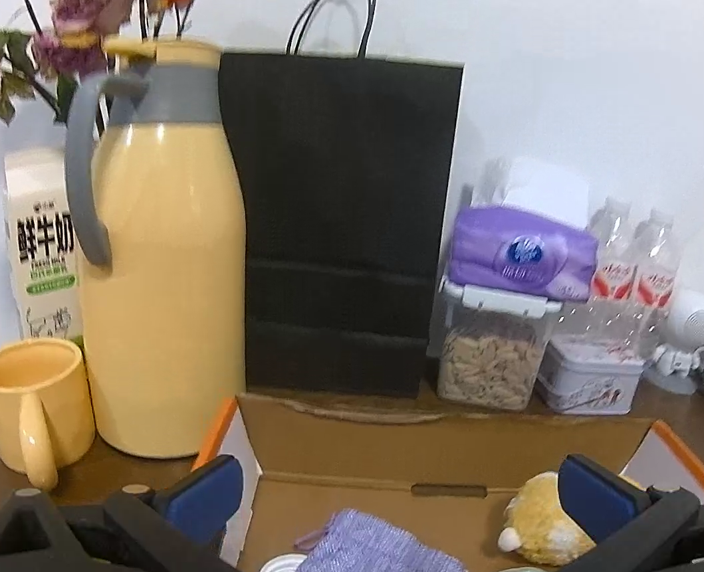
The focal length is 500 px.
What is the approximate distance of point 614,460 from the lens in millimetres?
338

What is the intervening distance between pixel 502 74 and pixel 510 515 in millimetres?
458

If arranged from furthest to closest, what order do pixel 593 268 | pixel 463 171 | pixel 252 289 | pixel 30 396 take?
1. pixel 463 171
2. pixel 252 289
3. pixel 593 268
4. pixel 30 396

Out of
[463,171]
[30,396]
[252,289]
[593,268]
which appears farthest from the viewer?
[463,171]

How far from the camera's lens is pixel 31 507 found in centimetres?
7.5

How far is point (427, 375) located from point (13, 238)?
446 millimetres

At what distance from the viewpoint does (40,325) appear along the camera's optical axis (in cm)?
41.3

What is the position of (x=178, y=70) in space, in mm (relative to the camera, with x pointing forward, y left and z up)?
(312, 124, 152)

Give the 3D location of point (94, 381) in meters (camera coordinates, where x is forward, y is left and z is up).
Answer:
(0.350, 0.205, -0.070)

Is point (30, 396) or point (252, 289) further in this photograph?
point (252, 289)

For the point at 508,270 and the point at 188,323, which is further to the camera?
the point at 508,270

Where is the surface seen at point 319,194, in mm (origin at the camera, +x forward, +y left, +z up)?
(452, 31, 84)

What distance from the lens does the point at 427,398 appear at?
0.49 m

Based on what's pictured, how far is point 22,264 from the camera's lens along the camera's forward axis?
1.279 feet

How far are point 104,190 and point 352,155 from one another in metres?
0.22

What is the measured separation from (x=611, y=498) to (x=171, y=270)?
0.30 meters

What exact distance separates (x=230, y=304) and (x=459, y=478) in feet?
0.71

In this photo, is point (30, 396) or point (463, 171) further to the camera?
point (463, 171)

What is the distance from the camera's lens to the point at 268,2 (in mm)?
494

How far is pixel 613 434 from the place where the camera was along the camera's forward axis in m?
0.33

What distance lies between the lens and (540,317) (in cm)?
42.9

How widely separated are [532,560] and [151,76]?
1.343ft

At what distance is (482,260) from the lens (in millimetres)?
441
